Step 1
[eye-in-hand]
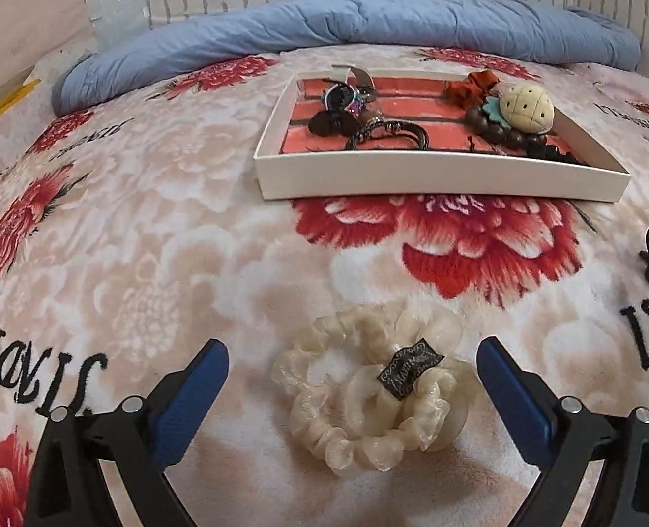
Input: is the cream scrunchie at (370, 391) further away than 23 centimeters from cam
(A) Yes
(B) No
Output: B
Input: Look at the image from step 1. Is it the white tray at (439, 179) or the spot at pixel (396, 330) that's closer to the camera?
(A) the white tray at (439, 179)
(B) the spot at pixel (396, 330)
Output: B
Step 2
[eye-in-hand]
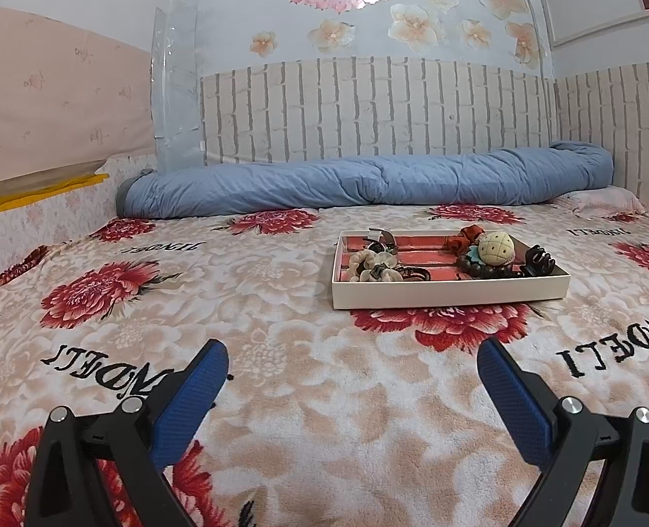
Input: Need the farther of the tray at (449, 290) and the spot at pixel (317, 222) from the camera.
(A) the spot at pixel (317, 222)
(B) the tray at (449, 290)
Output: A
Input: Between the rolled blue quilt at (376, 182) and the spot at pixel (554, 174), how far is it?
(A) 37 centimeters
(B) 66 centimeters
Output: B
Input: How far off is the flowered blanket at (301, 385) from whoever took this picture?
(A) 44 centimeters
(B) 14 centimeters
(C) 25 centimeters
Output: C
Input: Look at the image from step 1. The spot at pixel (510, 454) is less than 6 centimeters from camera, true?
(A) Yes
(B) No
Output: B
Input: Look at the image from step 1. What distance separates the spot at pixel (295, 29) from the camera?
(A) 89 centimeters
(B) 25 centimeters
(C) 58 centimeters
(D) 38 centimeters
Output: C
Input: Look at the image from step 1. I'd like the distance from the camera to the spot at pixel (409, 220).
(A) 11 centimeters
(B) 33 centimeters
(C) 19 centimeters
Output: C
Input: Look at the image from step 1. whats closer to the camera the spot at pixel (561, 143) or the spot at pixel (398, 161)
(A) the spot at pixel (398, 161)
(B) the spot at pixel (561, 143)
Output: A
